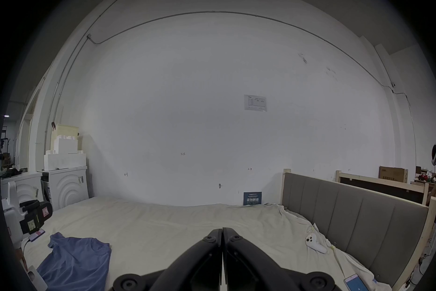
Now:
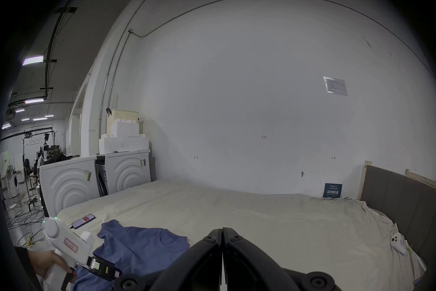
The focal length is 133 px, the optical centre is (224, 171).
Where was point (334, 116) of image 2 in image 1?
[251, 131]
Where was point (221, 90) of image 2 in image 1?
[148, 110]
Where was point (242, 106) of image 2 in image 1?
[165, 125]
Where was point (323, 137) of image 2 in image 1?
[239, 151]
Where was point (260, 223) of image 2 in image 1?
[171, 232]
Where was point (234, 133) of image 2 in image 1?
[157, 151]
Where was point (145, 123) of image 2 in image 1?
[84, 139]
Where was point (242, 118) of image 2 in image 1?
[164, 137]
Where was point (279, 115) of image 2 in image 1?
[197, 133]
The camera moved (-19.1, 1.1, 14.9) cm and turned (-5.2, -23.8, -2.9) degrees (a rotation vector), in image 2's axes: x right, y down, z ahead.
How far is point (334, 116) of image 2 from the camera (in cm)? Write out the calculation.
In image 1: (251, 131)
Lens distortion: too large to triangulate
Estimated depth ≈ 77.8 cm
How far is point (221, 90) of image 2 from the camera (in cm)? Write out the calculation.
In image 1: (148, 110)
Lens distortion: too large to triangulate
Estimated depth ≈ 107.3 cm
